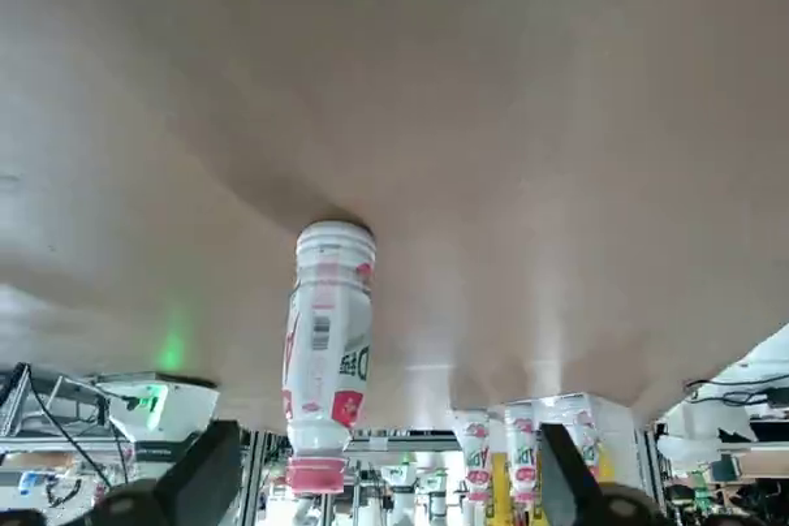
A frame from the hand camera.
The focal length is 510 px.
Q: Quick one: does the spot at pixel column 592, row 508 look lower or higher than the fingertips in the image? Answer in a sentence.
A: The spot at pixel column 592, row 508 is lower in the image.
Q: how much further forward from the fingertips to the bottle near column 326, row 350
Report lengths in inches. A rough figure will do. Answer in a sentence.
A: Along the gripper's pointing direction, the bottle near column 326, row 350 lies ahead of the fingertips by 8 in.
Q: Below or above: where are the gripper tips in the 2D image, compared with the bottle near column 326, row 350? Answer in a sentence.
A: The gripper tips appear below the bottle near column 326, row 350 in the 2D image.
